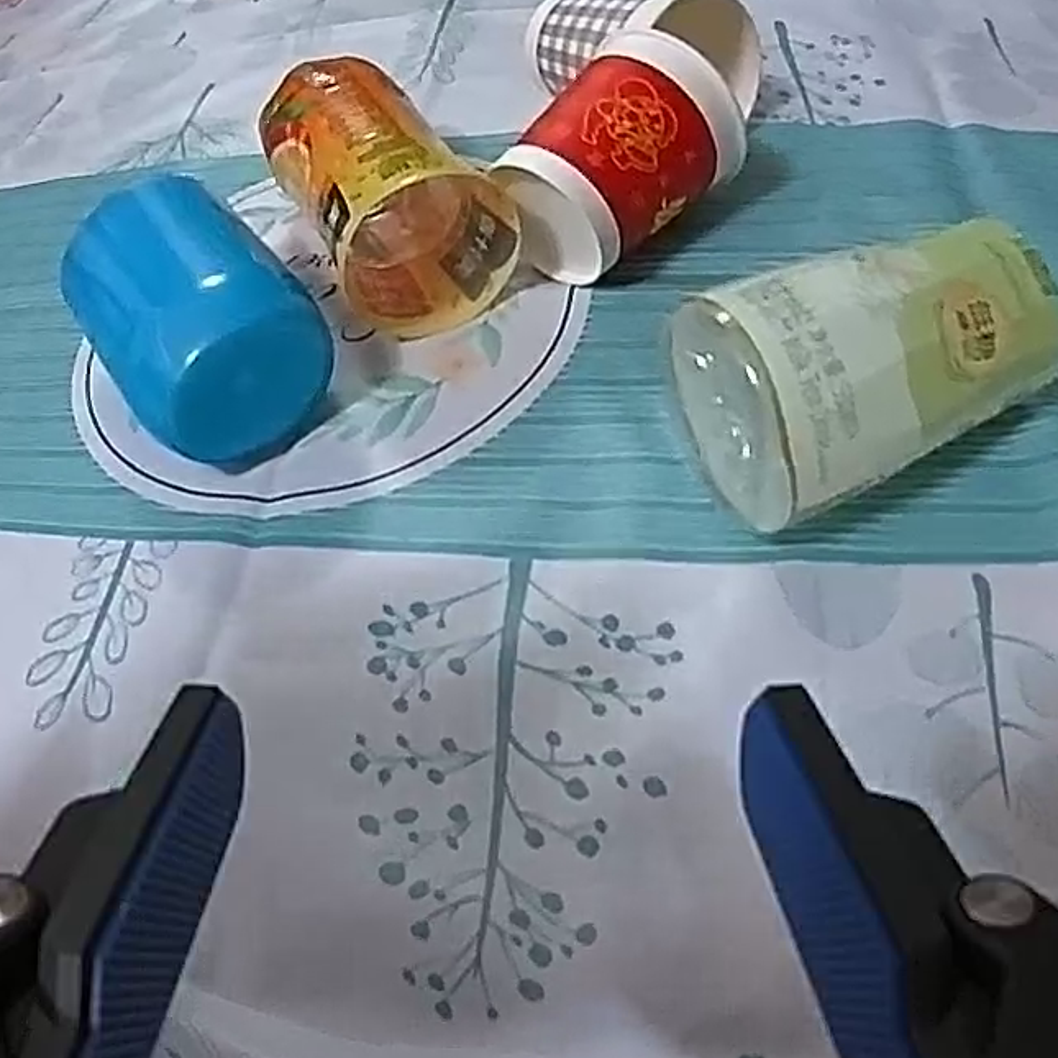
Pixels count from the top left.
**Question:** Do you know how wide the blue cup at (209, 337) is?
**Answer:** Around 6.5 cm

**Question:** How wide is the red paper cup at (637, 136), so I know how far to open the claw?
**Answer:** Around 5.8 cm

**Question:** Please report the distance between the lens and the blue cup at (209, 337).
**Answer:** Around 28.9 cm

